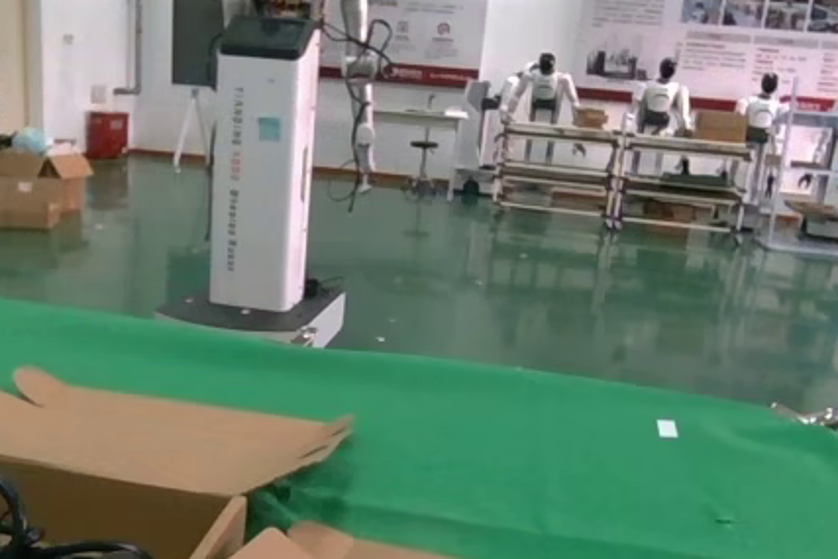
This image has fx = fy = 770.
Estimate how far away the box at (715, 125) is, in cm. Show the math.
Physical size ≈ 37.2 cm
Edges: (694, 124), (747, 128)
Size in pixels = √((747 − 694)² + (128 − 124)²) = 53 px
Distance = focal length × physical size ÷ size in pixels = 770 × 37.2 ÷ 53 = 540.5 cm
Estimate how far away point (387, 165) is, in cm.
677.1
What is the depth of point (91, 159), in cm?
692.0
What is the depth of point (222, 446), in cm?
57.1
